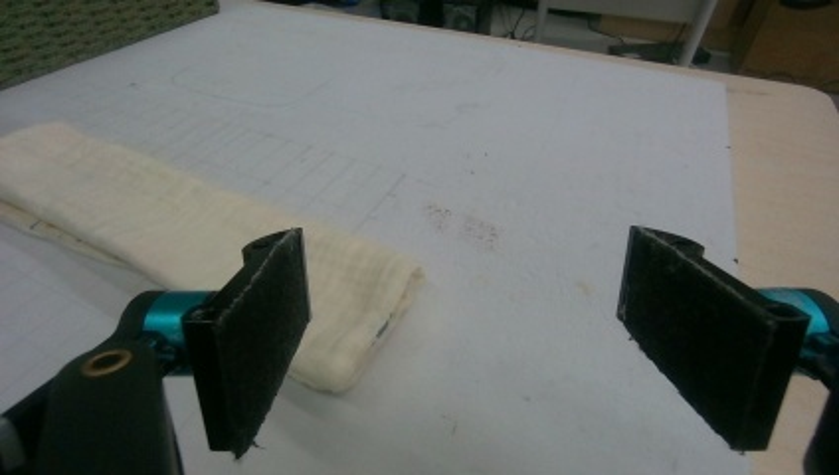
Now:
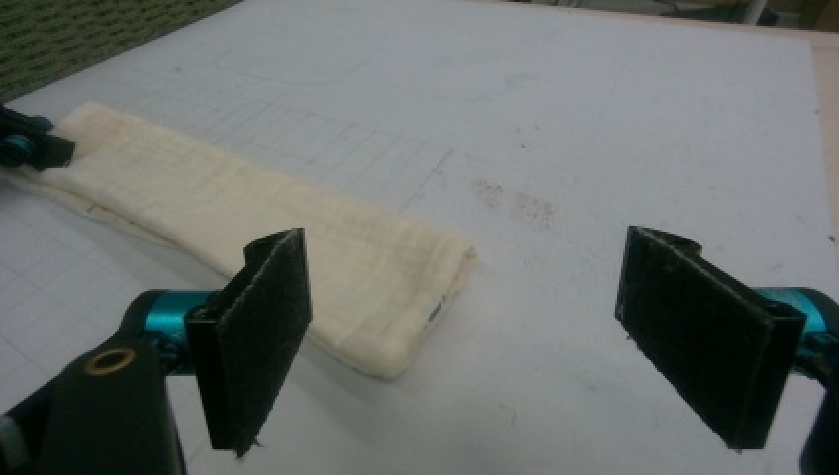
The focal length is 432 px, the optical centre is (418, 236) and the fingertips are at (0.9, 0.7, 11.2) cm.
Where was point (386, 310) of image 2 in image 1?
[337, 327]
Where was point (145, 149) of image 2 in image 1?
[97, 166]
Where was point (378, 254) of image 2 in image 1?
[331, 273]
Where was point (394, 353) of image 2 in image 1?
[343, 368]
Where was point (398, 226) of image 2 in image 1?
[351, 247]
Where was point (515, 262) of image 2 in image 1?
[460, 281]
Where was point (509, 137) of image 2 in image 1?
[459, 163]
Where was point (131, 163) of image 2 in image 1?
[82, 180]
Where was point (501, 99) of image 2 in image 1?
[453, 127]
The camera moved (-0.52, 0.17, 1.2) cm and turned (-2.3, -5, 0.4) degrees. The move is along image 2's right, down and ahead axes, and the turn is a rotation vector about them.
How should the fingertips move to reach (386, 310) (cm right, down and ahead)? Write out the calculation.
Same point in image 1: (337, 327)
Lens distortion: small
Without the rotation = (337, 327) rotated by (2.3, 5, -0.4) degrees = (377, 308)
Parallax in x = 377 − 386 = -9 px, too small to triangulate
Depth by eye ≈ 16.9 cm
Right of the camera = (x − centre x) × depth / focal length = (386 − 418) × 16.9 / 432 = -1.3 cm
Down from the camera = (y − centre y) × depth / focal length = (310 − 236) × 16.9 / 432 = 2.9 cm
From the fingertips = (right, down, depth) − fingertips = (-1.3, 2.9, 16.9) − (0.9, 0.7, 11.2) = (-2.2, 2.2, 5.7) cm
Would the fingertips close on that exact spot? no
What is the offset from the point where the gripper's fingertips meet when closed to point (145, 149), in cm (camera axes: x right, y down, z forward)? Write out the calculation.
Same point in image 1: (97, 166)
Lens distortion: small
Without the rotation = (97, 166) rotated by (2.3, 5, -0.4) degrees = (150, 155)
Parallax in y = 155 − 149 = 6 px, too small to triangulate
Depth by eye ≈ 27.1 cm
Right of the camera ≈ -17.3 cm
Down from the camera ≈ -5.5 cm
From the fingertips = (right, down, depth) − fingertips = (-17.3, -5.5, 27.1) − (0.9, 0.7, 11.2) = (-18.2, -6.2, 15.9) cm
Would the fingertips close on that exact spot? no
